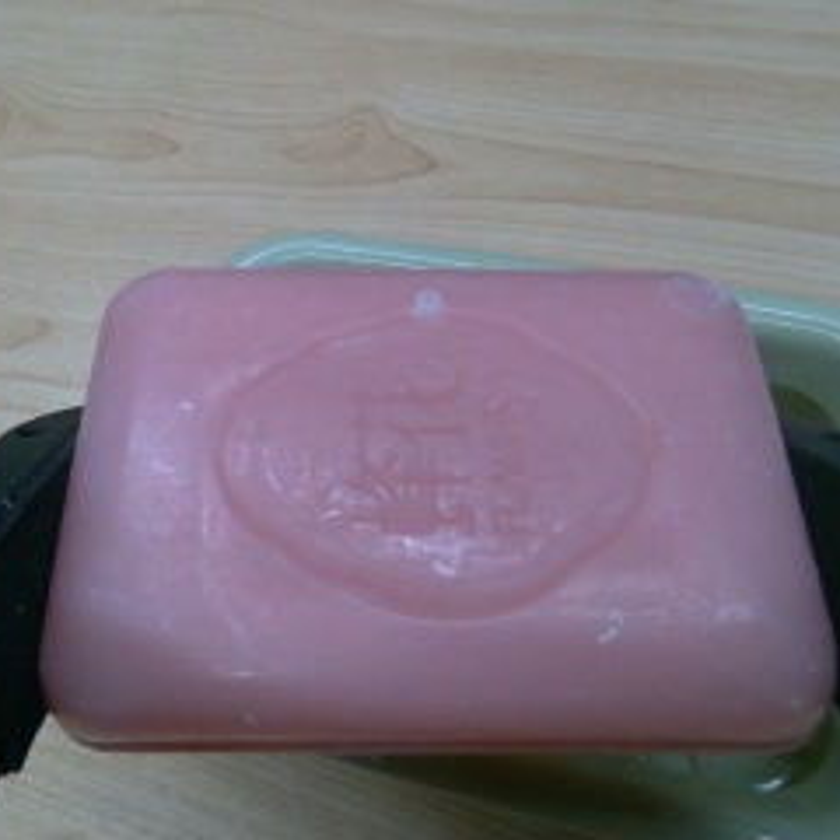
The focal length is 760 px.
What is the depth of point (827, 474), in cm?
7.8
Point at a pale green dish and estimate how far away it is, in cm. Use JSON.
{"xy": [747, 782], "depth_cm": 12.2}
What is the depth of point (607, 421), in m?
0.075
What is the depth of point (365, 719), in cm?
6.6
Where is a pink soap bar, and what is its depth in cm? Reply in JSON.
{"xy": [435, 530], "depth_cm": 7.0}
